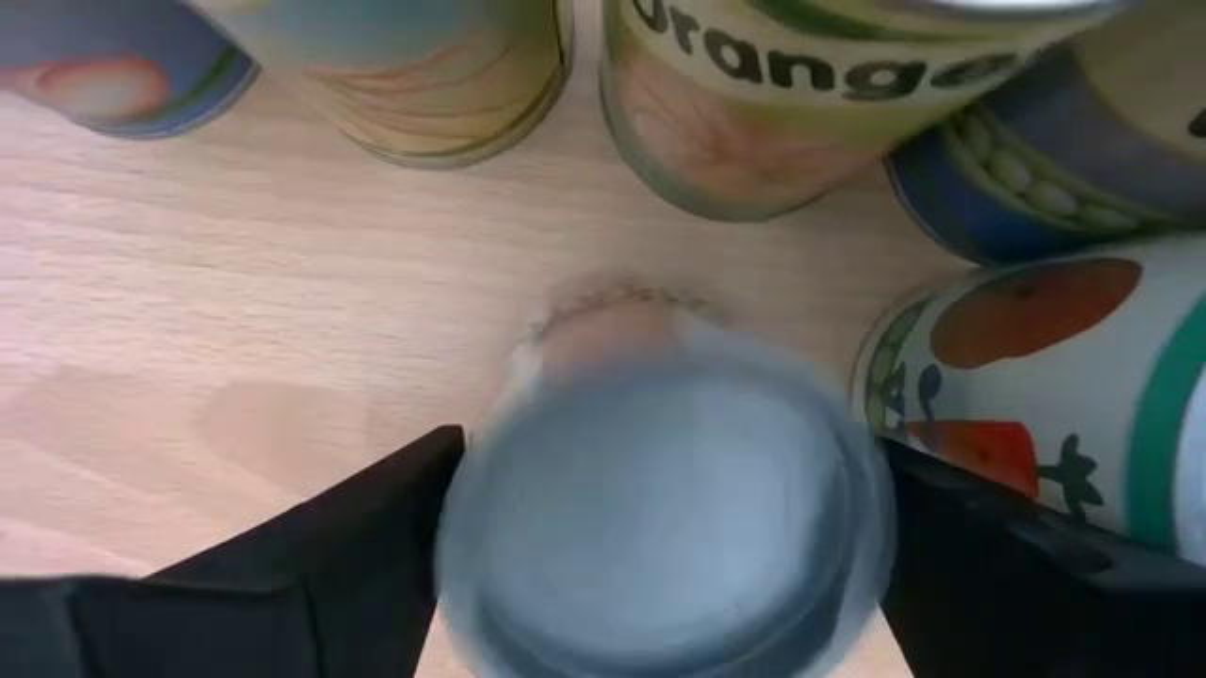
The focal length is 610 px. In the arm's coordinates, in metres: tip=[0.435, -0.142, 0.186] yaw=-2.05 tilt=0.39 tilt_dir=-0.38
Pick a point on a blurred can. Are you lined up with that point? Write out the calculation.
Blurred can: pixel (664, 509)
Going straight down, the gripper lands at: (656, 445)
Error right in the image ≈ 0.000 m
Error up in the image ≈ -0.006 m
Image right, in the arm's axes = (cos(yaw), sin(yaw)) = (cos(-2.05), sin(-2.05)) = (-0.461, -0.887)
Image up, in the arm's axes = (-sin(yaw), cos(yaw)) = (0.887, -0.461)
Move = error right × image right + error up × image up = 0.000 × (-0.461, -0.887) + (-0.006) × (0.887, -0.461) = (-0.005, 0.003) m
Goal = tip + move = (0.435, -0.142) + (-0.005, 0.003) = (0.430, -0.139) m
Length of the move = √((-0.005)² + 0.003²) = 0.006 m
Lined up (within 0.02 m)? 0.006 < 0.02, so yes
